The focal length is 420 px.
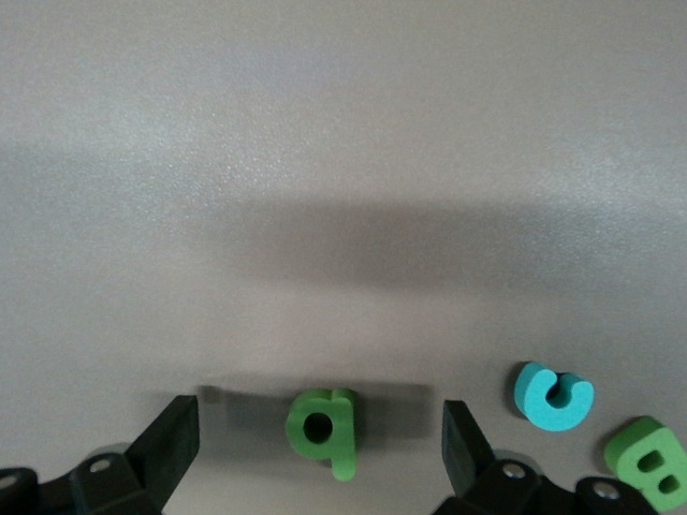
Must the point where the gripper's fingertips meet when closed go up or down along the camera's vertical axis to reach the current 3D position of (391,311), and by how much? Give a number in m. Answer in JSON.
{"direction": "up", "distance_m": 0.045}

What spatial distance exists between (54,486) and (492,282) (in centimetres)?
14.2

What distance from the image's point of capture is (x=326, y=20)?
0.134 metres

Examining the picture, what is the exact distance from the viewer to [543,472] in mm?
159

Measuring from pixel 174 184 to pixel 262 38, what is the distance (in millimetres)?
56

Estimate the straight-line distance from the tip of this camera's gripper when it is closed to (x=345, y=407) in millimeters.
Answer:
24

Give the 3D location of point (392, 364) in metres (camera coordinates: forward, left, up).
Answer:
(0.151, -0.017, -0.037)

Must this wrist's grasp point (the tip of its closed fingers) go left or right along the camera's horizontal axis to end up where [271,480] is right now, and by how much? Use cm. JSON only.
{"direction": "left", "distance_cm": 1.8}

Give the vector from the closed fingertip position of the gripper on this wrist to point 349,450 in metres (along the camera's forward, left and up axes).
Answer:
(-0.016, -0.011, -0.005)

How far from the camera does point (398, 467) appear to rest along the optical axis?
15.7cm

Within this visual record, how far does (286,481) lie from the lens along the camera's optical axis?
0.157 metres

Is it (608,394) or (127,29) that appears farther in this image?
(608,394)

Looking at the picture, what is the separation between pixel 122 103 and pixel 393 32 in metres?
0.092

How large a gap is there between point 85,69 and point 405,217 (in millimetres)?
116

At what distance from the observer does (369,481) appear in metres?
0.158

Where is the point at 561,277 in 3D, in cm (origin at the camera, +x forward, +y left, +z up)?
(14.8, -7.7, -0.5)

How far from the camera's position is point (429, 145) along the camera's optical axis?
14.0cm

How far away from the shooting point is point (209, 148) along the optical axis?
13.9cm

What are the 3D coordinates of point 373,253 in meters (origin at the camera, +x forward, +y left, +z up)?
(0.145, -0.009, 0.003)

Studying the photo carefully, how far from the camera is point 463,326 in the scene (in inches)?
5.89

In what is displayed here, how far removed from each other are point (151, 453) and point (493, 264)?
12.3 cm

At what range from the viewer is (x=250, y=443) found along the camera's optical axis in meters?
0.155
